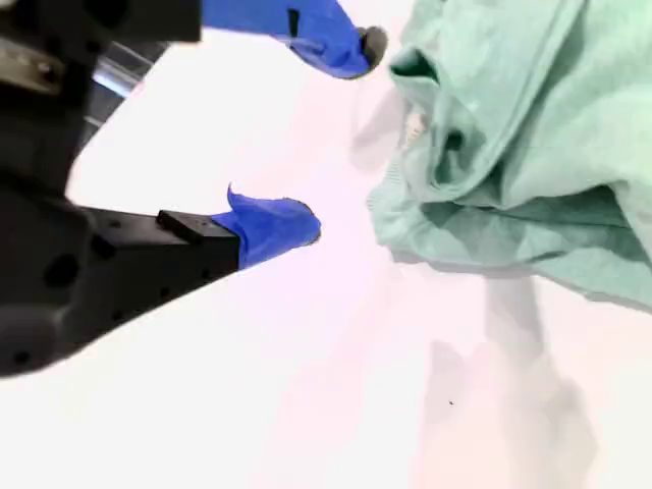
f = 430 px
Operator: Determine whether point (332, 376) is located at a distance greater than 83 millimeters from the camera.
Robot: Yes
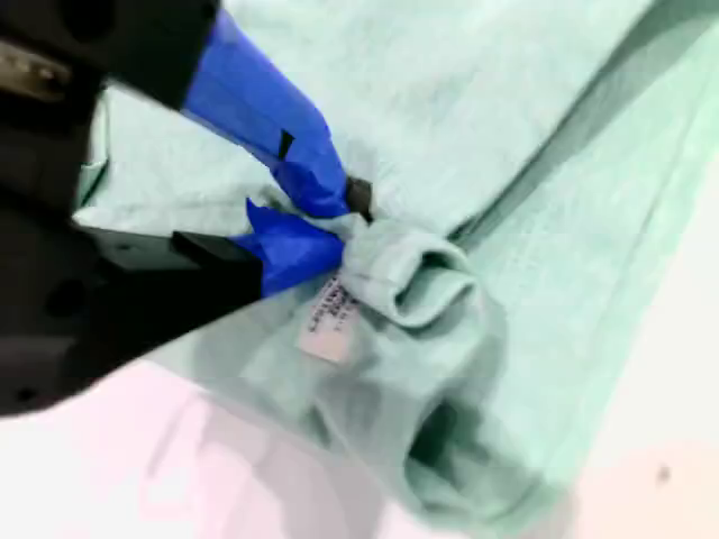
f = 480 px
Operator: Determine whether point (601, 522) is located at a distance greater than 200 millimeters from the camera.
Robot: No
